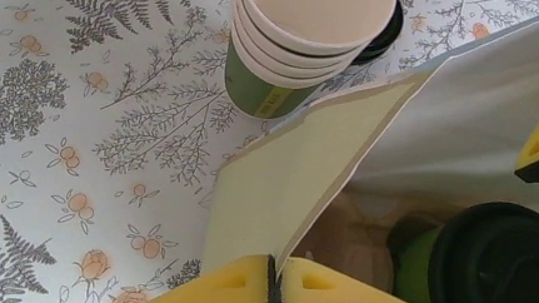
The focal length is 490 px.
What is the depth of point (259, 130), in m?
0.392
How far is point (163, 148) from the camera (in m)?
0.370
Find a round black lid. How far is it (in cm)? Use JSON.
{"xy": [380, 49], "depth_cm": 41.4}
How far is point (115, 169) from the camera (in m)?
0.357
